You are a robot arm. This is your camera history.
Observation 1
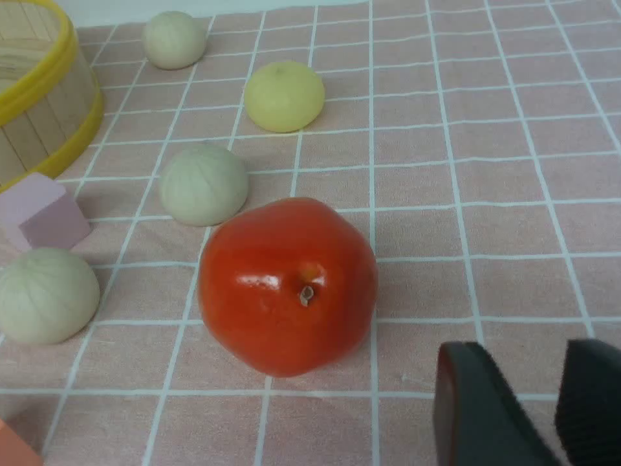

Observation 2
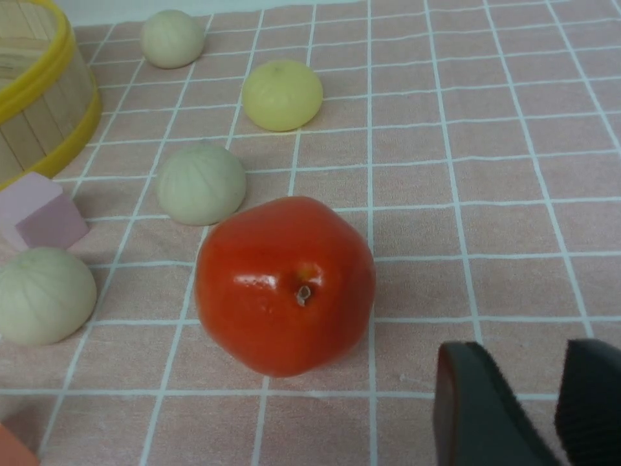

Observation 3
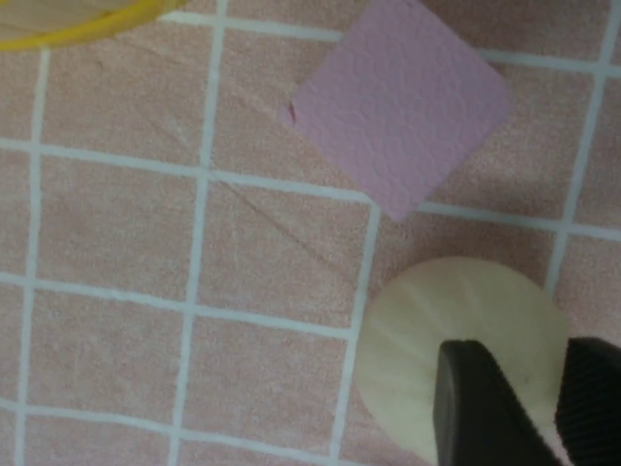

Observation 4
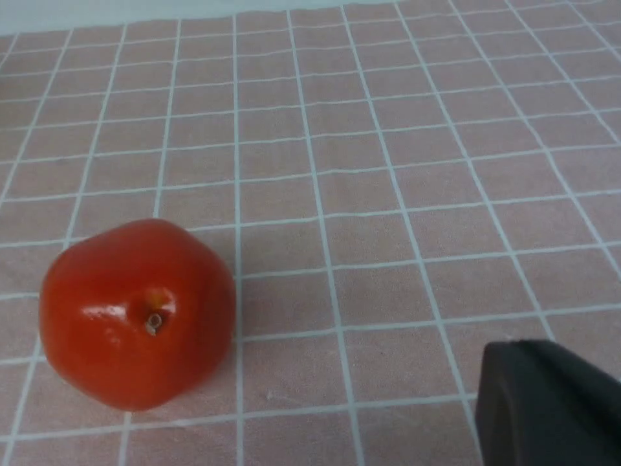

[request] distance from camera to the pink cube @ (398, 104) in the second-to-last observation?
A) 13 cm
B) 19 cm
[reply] A) 13 cm
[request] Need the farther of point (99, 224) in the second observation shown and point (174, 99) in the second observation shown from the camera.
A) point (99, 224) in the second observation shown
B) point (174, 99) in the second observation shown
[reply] B) point (174, 99) in the second observation shown
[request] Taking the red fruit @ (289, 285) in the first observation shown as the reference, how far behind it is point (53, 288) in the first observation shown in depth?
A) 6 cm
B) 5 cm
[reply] A) 6 cm
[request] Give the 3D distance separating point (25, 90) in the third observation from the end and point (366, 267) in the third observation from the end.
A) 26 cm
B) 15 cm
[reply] A) 26 cm
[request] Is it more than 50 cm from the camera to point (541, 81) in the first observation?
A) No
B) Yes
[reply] A) No
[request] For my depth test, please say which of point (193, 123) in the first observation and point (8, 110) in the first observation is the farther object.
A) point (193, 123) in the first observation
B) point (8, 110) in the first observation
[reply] A) point (193, 123) in the first observation
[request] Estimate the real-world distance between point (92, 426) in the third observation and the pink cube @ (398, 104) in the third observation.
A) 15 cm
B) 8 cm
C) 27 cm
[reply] A) 15 cm
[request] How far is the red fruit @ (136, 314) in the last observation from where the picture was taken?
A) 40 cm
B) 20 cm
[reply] B) 20 cm
